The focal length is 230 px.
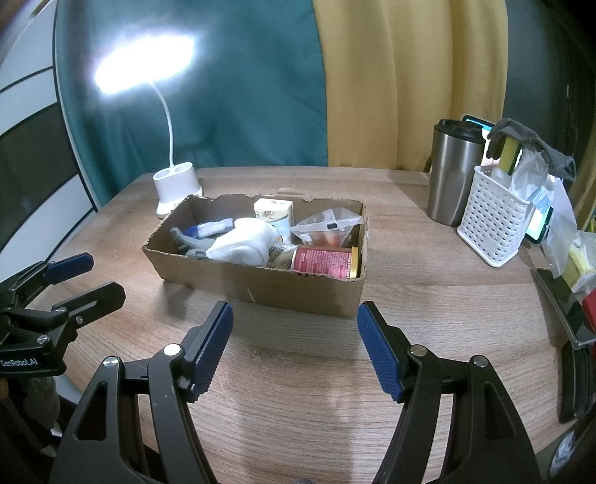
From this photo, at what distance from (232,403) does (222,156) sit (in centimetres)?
56.2

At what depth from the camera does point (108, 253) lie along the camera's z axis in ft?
1.12

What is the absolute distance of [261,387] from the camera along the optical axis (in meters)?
0.18

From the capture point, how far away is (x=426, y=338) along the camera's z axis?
19.6cm

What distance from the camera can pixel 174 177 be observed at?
1.330 feet

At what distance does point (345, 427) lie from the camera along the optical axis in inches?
5.72

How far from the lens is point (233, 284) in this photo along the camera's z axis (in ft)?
0.76

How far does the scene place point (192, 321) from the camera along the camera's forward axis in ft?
0.78

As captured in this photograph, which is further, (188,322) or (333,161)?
(333,161)

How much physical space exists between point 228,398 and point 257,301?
0.11 meters

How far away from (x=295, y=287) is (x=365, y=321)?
0.363 ft

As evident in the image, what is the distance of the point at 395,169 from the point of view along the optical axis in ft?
1.65

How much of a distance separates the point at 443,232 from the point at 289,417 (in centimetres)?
33.6

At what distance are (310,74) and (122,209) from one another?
0.55 metres

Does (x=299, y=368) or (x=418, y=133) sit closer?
(x=299, y=368)

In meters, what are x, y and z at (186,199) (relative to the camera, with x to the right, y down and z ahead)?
(-0.166, -0.068, 0.316)

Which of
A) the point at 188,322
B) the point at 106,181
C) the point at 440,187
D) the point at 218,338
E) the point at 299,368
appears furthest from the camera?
the point at 106,181

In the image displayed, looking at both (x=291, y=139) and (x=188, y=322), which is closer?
(x=188, y=322)

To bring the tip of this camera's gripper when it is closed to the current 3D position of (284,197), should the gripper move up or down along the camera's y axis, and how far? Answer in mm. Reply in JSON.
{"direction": "up", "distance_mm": 95}

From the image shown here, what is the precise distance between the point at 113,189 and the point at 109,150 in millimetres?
130

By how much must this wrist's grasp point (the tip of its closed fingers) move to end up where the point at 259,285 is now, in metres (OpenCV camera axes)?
(-0.036, 0.004, 0.090)

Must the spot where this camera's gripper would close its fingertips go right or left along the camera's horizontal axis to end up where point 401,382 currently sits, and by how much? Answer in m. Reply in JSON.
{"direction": "right", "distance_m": 0.034}

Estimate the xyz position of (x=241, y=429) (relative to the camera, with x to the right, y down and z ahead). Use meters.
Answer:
(-0.048, 0.162, 0.148)

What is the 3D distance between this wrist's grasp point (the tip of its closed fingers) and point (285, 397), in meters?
0.11

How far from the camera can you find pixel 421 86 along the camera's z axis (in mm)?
354

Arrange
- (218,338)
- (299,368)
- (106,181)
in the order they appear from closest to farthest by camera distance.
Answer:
(218,338), (299,368), (106,181)

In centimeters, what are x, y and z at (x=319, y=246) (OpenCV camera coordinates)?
(2.3, 0.3, 23.1)
